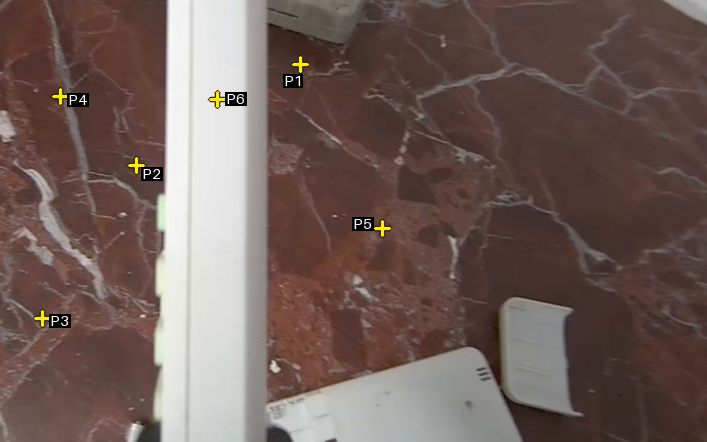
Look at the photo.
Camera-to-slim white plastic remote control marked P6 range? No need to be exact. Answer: 7 centimetres.
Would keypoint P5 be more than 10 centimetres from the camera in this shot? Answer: Yes.
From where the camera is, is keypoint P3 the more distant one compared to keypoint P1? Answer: No.
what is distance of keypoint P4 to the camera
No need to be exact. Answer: 35 centimetres.
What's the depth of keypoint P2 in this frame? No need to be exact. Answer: 34 centimetres.
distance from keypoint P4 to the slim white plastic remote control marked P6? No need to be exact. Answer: 35 centimetres.
